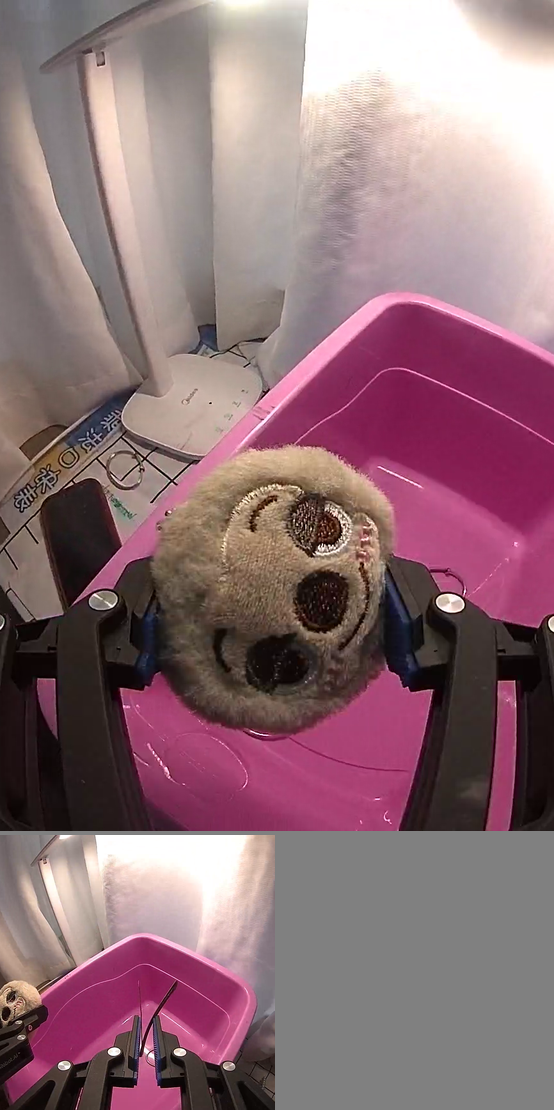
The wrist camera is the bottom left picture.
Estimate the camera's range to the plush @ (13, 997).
about 11.9 cm
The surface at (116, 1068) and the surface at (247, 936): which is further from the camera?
the surface at (247, 936)
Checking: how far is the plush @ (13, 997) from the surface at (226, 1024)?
about 29.1 cm
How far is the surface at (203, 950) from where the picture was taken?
about 24.8 cm
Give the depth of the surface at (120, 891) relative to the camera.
about 25.1 cm
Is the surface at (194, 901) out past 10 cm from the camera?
yes
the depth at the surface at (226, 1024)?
about 22.0 cm
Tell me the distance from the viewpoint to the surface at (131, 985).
about 34.5 cm
